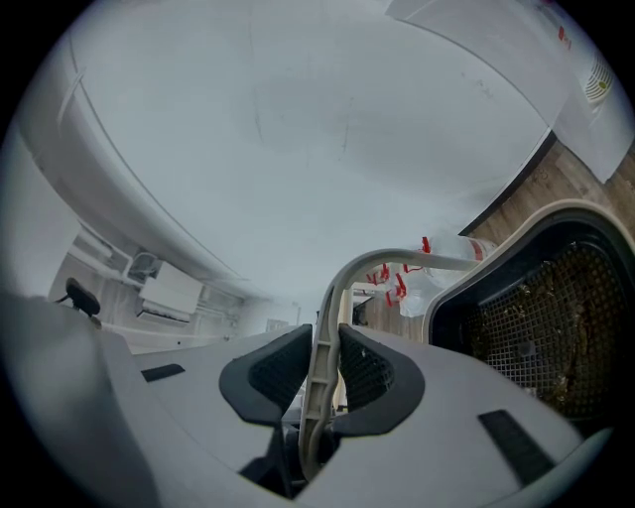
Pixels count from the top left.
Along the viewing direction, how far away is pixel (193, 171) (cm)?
52.3 centimeters

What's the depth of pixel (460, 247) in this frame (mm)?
577 millimeters

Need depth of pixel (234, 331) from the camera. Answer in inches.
121.2 inches

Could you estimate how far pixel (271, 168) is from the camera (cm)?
53.7 centimeters

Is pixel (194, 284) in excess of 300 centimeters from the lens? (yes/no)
No

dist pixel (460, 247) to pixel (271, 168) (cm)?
92.8 centimeters

